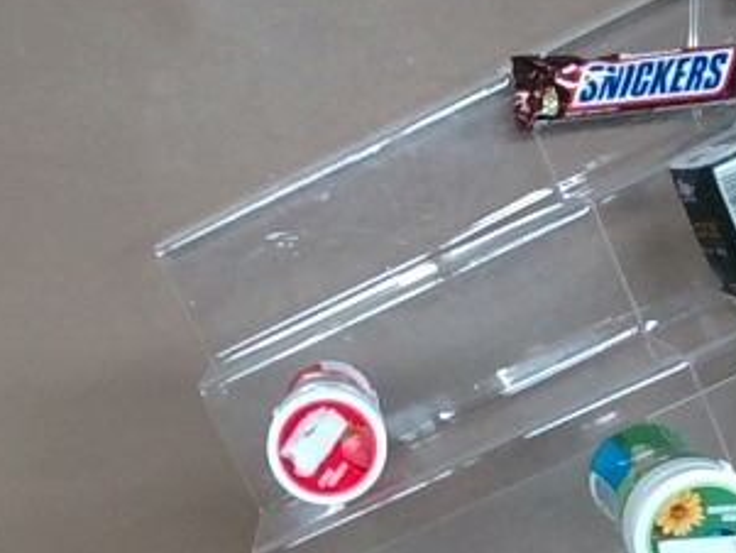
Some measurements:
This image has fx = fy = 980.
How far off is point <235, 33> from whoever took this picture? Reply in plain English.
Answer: 0.568 meters.
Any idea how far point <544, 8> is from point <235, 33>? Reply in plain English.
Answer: ~0.176 meters
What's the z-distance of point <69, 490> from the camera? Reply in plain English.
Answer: 0.591 meters or so.
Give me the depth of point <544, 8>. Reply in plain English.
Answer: The depth is 0.568 meters.
